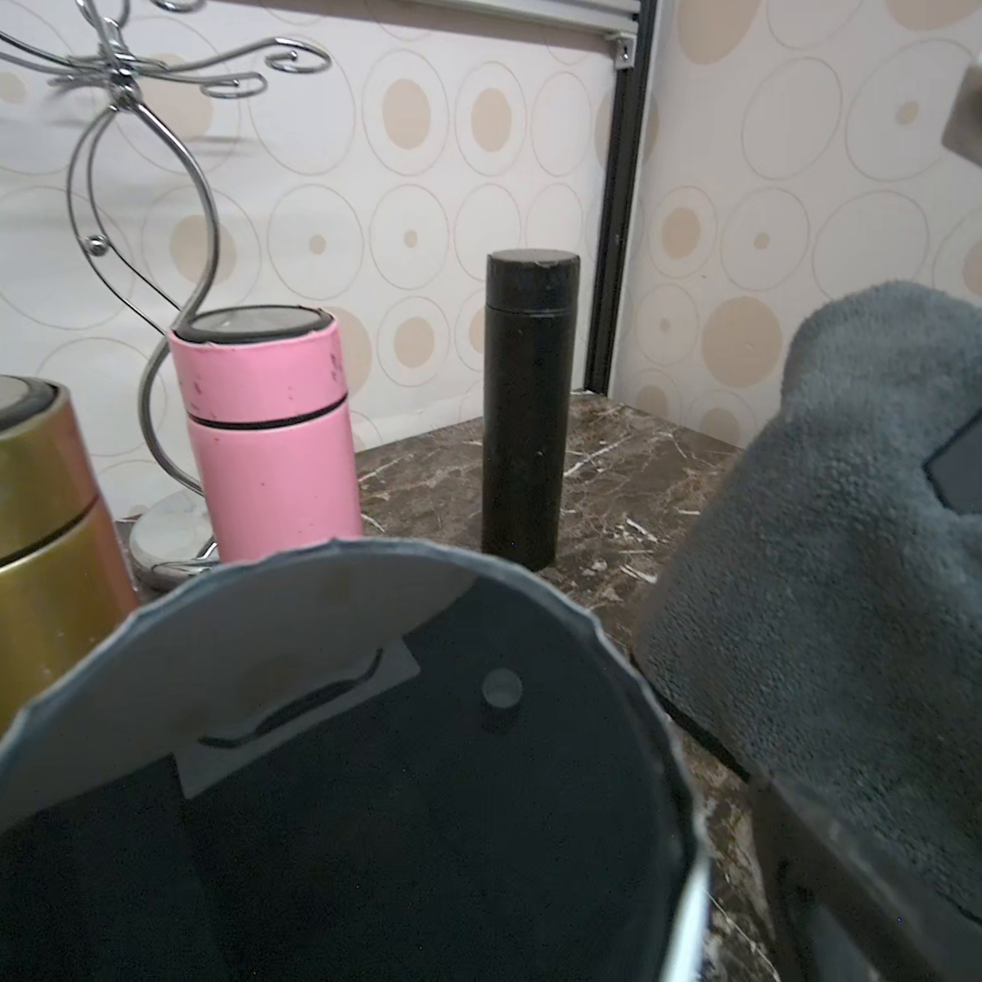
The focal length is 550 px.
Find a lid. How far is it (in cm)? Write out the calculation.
Pixel: (237, 325)
Edges: (176, 330), (331, 319)
Size in pixels = sqrt((331 - 176)^2 + (330 - 319)^2) = 155 px
Actual size ≈ 5.5 cm
Distance = focal length * actual size / size in pixels = 550 * 5.5 / 155 = 19.5 cm
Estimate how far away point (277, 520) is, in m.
0.218
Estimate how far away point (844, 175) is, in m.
0.561
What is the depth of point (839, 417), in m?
0.147
